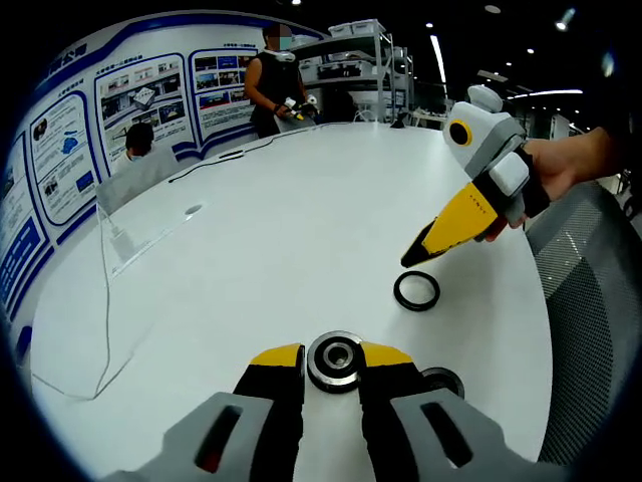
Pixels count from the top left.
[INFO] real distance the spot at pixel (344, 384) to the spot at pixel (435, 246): 10.0 cm
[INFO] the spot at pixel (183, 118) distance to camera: 141.4 cm
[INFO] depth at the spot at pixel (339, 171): 46.4 cm
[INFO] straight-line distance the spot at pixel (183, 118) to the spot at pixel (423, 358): 234.7 cm
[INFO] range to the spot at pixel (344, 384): 11.2 cm
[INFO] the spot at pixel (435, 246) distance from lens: 11.3 cm
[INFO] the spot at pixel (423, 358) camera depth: 13.4 cm
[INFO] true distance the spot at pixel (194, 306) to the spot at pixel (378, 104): 238.4 cm
